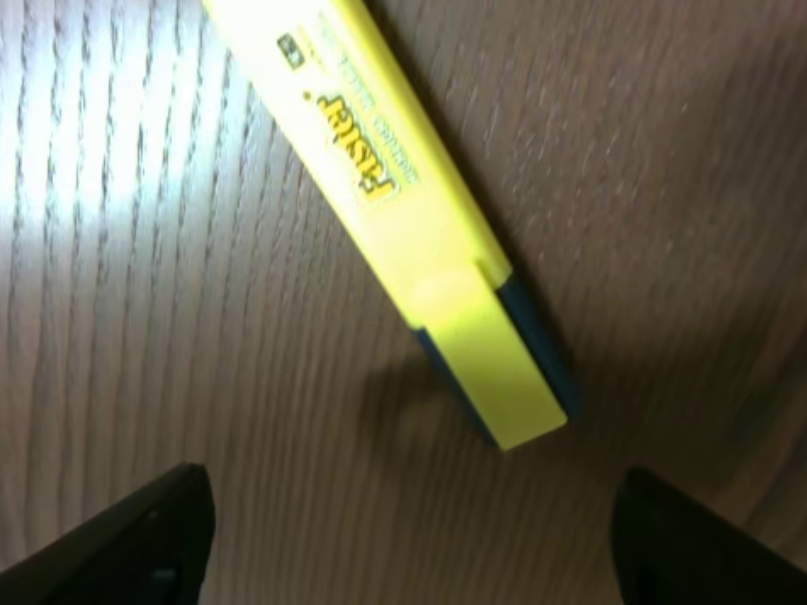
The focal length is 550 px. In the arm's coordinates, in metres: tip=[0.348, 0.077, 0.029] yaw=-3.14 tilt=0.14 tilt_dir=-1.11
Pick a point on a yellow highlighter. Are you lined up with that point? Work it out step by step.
Yellow highlighter: at (321, 70)
Where the gripper would land: (413, 385)
Offset right in the picture ≈ -0.017 m
Offset up in the picture ≈ 0.070 m
Picture right, in the arm's axes = (cos(yaw), sin(yaw)) = (cos(-3.14), sin(-3.14)) = (-1.000, -0.002)
Picture up, in the arm's axes = (-sin(yaw), cos(yaw)) = (0.002, -1.000)
Move = offset right × picture right + offset up × picture up = -0.017 × (-1.000, -0.002) + 0.070 × (0.002, -1.000) = (0.017, -0.070) m
New position = tip + move = (0.348, 0.077) + (0.017, -0.070) = (0.365, 0.007) m
Distance to move = √(0.017² + (-0.070)²) = 0.072 m
Lined up (within 0.02 m)? 0.072 ≥ 0.02, so no
